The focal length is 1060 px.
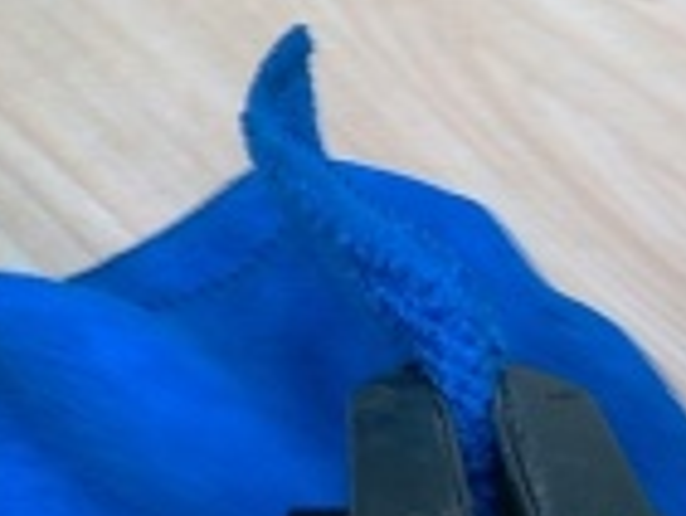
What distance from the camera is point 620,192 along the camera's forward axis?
247mm

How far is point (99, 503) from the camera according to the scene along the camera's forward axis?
0.521 ft

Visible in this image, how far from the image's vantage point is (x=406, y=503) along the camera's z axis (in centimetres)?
7.9

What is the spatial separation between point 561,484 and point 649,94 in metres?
0.204

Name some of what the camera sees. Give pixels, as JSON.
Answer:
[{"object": "cloth", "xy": [75, 484]}]

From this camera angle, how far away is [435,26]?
0.288 m

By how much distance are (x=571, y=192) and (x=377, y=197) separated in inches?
1.81

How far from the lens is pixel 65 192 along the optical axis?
0.253 meters

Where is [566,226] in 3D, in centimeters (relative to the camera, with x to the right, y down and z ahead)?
(5.1, -0.7, 24.1)

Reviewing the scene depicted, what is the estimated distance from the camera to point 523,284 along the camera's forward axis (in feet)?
0.736

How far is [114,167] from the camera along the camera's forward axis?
10.14 inches

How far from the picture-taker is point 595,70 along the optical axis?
274mm

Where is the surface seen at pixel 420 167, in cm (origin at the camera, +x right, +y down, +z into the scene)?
(1.9, -2.1, 25.4)
